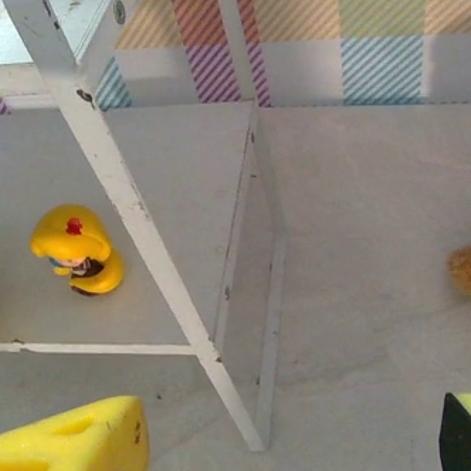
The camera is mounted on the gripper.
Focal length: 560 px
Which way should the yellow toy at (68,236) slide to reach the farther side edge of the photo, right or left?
right
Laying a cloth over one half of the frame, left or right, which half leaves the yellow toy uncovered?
right
